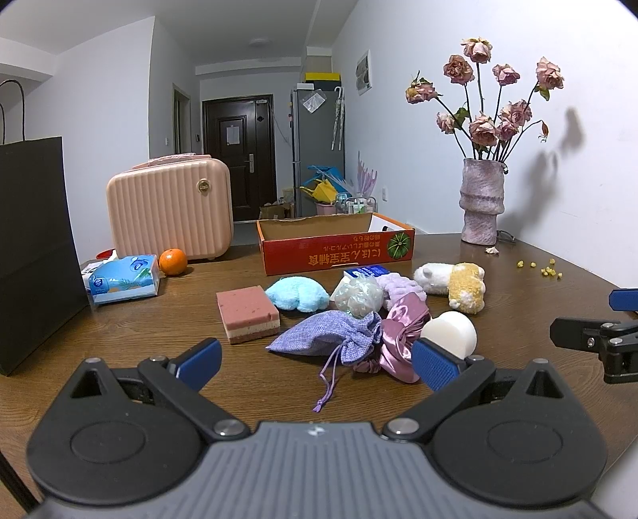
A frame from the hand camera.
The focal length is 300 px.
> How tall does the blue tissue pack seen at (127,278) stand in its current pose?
6.2 cm
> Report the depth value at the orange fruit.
58.0 cm
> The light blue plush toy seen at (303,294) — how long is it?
9.4 cm
